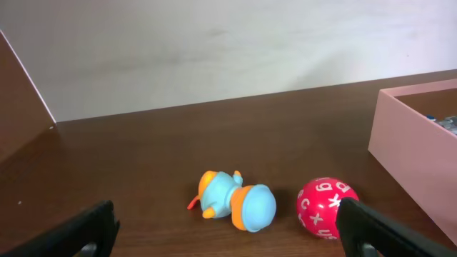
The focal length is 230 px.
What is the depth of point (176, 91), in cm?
61.8
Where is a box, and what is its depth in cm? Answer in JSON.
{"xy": [413, 145], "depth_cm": 26.1}
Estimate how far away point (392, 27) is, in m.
0.531
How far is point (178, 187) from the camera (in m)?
0.360
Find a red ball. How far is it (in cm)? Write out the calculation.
Location: (321, 195)
Opposite edges: (310, 231), (337, 180)
Span in the image = sqrt((337 - 310)^2 + (231 - 180)^2) = 58 px
Real span ≈ 6.1 cm
Distance from the camera = focal length * real span / span in the image = 230 * 6.1 / 58 = 24.2 cm
